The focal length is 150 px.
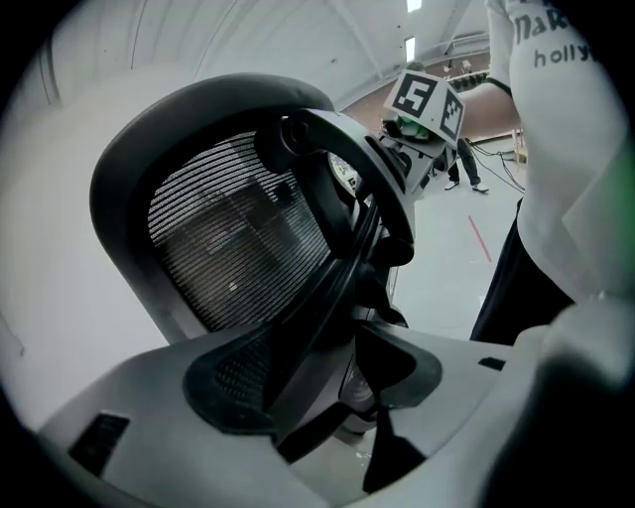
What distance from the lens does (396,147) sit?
17.4 centimetres

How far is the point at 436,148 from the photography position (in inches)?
5.51
